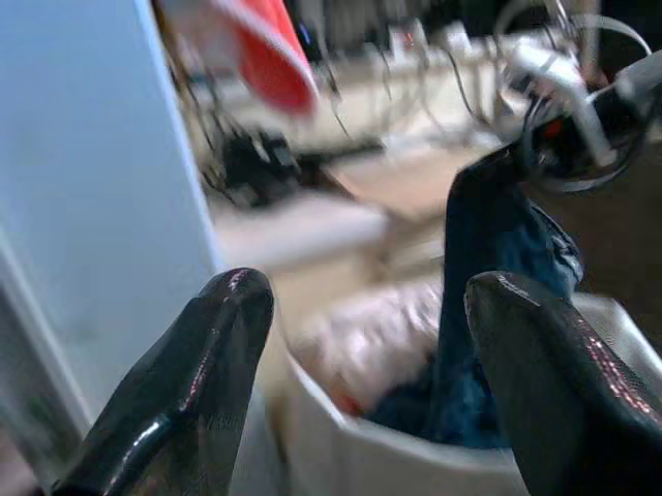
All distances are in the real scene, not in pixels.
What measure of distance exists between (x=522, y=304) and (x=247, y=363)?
0.177 feet

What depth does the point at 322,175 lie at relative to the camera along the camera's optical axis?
877mm

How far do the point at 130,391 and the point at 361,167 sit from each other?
34.65 inches

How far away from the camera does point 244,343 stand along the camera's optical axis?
0.081m

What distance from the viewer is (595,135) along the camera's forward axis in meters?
0.300

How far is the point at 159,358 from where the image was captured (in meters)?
0.066

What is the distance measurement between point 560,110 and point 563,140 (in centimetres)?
2.2

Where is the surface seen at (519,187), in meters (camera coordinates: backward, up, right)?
(-0.338, 0.048, 0.149)

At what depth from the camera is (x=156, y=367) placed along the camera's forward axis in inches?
2.51

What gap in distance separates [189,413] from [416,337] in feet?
1.762

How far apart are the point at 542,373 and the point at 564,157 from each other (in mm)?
295

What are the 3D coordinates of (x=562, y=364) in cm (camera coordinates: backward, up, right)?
(-6.4, -1.8, 3.5)

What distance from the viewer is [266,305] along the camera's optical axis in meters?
0.096

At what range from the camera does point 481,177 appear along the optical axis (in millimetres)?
347

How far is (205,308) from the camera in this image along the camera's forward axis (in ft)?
0.251

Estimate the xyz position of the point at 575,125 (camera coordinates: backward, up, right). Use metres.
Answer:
(-0.303, 0.088, 0.174)

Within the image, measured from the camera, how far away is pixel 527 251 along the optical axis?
1.144 feet

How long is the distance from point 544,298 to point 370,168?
0.865m
